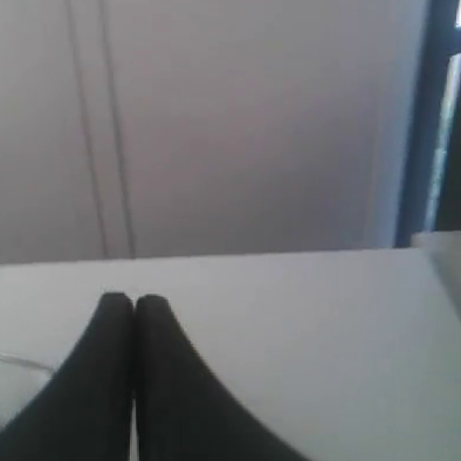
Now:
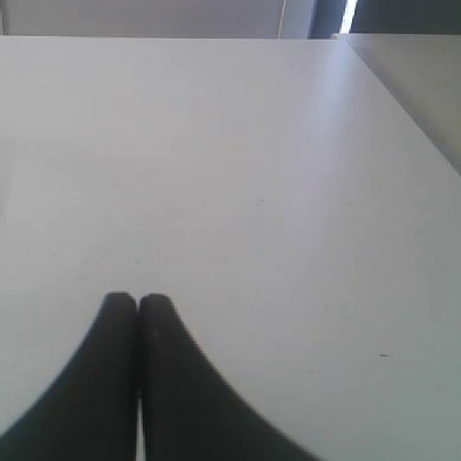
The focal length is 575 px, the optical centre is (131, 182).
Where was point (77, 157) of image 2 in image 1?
hidden
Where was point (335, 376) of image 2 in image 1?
out of view
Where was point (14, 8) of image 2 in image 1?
[142, 201]
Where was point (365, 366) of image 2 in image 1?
out of view
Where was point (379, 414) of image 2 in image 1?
out of view
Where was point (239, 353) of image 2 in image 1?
out of view
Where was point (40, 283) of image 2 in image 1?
out of view
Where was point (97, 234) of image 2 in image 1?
out of view
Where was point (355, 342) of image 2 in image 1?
out of view
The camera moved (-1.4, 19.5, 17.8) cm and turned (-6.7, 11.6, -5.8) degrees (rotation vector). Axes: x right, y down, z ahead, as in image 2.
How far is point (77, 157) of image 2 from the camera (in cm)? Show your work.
Same point in image 1: hidden, so can't triangulate
Estimated depth ≈ 48.2 cm
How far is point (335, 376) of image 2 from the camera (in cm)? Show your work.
Same point in image 1: out of view, so can't triangulate
Estimated depth ≈ 30.5 cm
